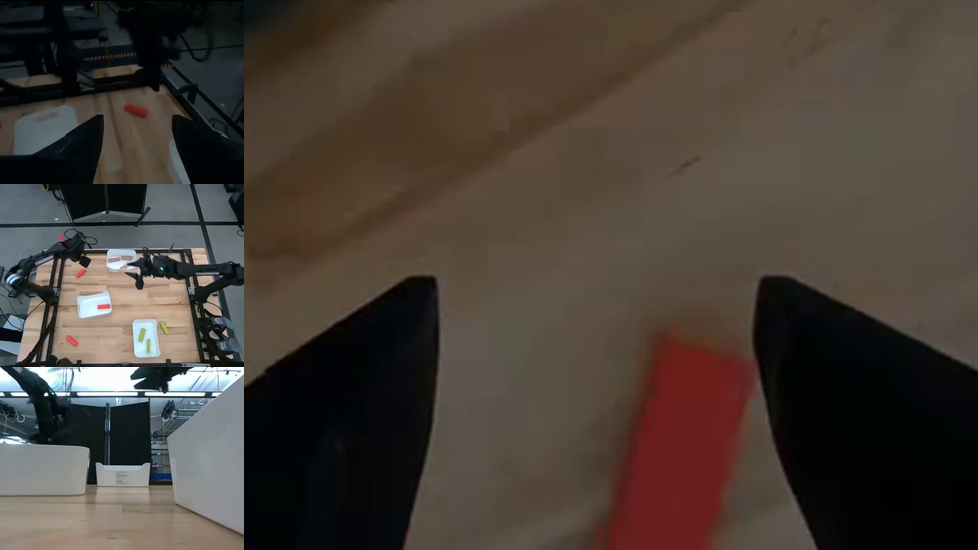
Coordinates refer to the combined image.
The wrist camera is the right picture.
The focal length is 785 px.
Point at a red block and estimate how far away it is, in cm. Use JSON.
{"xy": [675, 464], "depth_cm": 19.8}
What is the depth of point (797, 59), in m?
0.207
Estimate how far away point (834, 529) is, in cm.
8.6
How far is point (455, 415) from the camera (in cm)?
21.6
